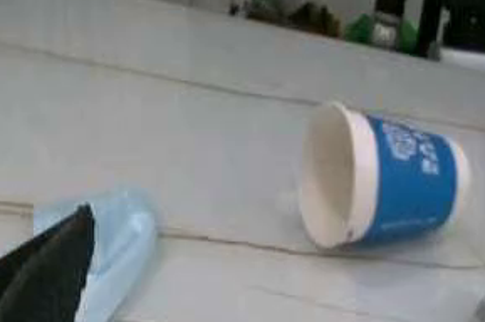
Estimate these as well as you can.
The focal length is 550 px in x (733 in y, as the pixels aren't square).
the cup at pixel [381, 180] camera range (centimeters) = 38.5
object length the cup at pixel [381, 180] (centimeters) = 12.9
